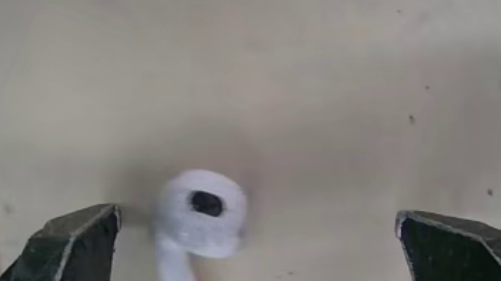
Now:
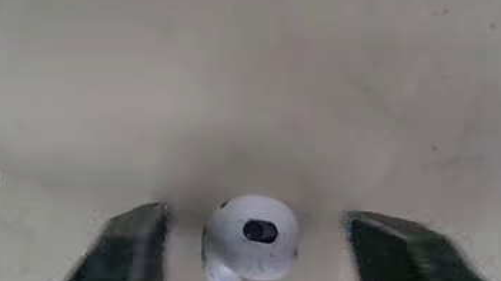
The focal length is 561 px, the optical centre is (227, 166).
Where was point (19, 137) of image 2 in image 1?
[15, 159]
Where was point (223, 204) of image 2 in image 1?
moved
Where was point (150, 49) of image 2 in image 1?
[100, 26]
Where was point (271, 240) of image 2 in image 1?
moved
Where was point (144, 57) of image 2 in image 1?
[98, 37]
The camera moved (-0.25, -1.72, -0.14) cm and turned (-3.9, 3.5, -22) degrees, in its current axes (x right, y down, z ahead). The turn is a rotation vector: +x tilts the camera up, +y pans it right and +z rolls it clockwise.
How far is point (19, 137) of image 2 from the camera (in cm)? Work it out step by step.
Match in image 1: (15, 159)
Lens distortion: small
Corrected for the turn = (15, 159) rotated by (3.9, -3.5, 22) degrees = (0, 33)
Shift in y = 33 − 137 = -104 px
Pixels from centre = 33 − 166 = -133 px
Depth = (focal length × move down − pixels from centre × move ahead) ÷ shift = (561 × (-1.72) − (-133) × (-0.14)) ÷ (-104) = (-964.92 − 18.62) ÷ (-104) = -983.54 ÷ (-104) = 9.5 cm
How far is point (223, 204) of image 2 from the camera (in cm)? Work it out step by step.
Match in image 1: it moved, so can't triangulate
Depth by eye ≈ 9.7 cm
